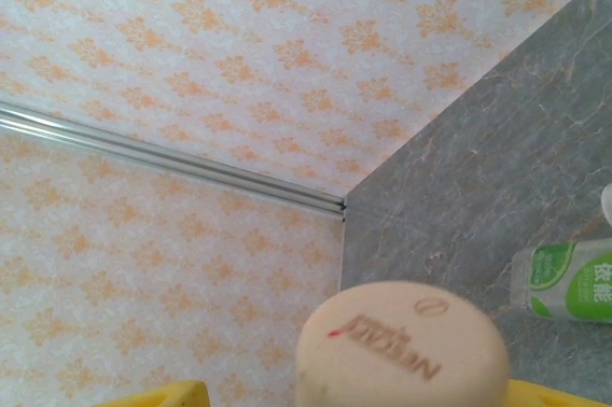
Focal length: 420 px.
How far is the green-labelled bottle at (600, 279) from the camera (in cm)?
28.5
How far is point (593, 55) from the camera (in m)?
0.392
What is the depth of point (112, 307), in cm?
70.5
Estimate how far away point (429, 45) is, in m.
0.514
